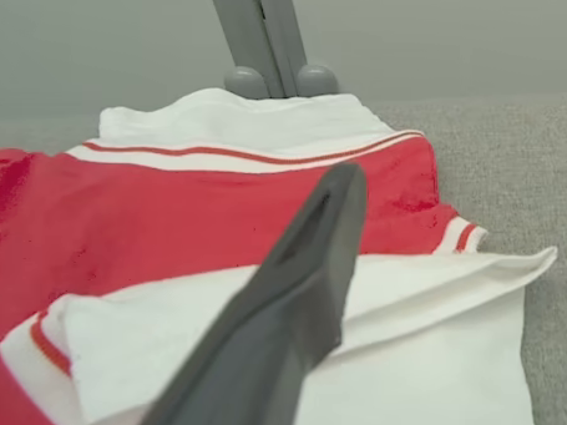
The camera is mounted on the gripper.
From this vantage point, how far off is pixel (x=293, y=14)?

Estimated at 0.590 m.

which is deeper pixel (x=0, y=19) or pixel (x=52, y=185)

Pixel (x=0, y=19) is further away.

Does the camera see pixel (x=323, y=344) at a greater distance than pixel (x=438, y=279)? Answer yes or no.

No

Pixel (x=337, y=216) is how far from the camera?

Its depth is about 0.097 m.

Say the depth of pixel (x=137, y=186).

Pixel (x=137, y=186) sits about 0.271 m away.

